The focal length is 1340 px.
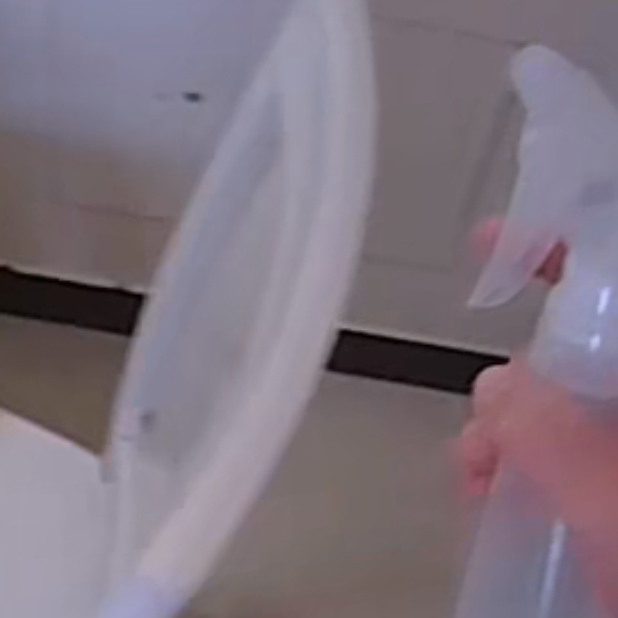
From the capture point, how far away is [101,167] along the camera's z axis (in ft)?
4.964

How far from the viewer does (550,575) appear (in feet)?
1.210

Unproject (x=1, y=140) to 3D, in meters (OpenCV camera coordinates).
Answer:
(-0.333, -0.183, 1.436)

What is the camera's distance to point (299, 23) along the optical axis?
77.8 centimetres

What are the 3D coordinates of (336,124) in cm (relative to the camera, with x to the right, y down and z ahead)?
(1.4, -9.6, 68.7)

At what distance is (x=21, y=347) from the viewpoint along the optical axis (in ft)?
4.990

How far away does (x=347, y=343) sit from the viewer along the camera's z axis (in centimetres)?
79.4

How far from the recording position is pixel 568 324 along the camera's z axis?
0.343 m

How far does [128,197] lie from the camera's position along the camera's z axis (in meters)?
1.562

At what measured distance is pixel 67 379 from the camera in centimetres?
155.1

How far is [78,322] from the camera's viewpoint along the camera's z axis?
1.554 meters
